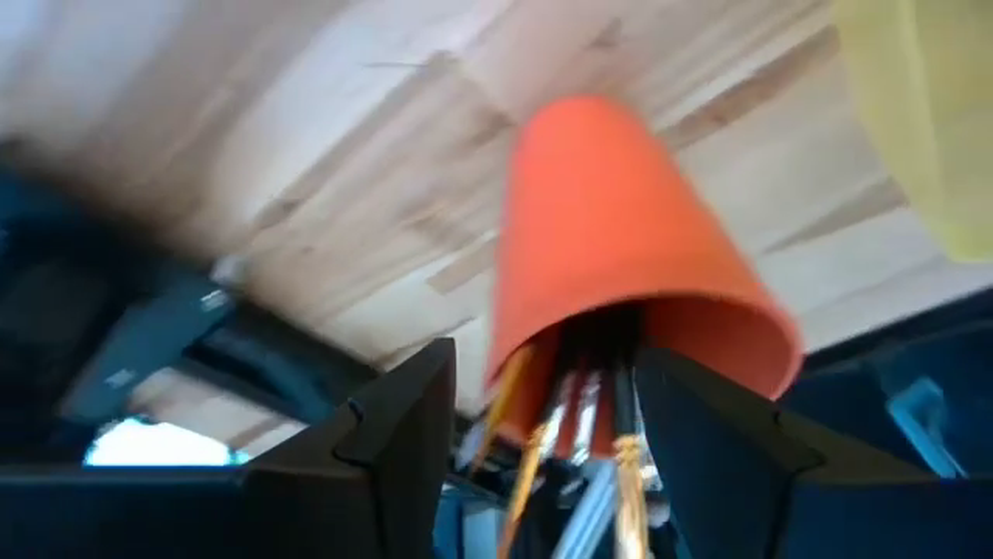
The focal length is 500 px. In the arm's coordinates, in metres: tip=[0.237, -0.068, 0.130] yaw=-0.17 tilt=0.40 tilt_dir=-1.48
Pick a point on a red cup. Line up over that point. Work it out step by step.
Red cup: at (621, 264)
Where the gripper would land: (531, 301)
Gap right in the image ≈ 0.020 m
Gap up in the image ≈ 0.014 m
Image right, in the arm's axes = (cos(yaw), sin(yaw)) = (cos(-0.17), sin(-0.17)) = (0.986, -0.169)
Image up, in the arm's axes = (-sin(yaw), cos(yaw)) = (0.169, 0.986)
Move = gap right × image right + gap up × image up = 0.020 × (0.986, -0.169) + 0.014 × (0.169, 0.986) = (0.022, 0.010) m
New position = tip + move = (0.237, -0.068) + (0.022, 0.010) = (0.259, -0.058) m
Length of the move = √(0.022² + 0.010²) = 0.024 m
Lined up to begin with (within 0.02 m)? 0.024 ≥ 0.02, so no
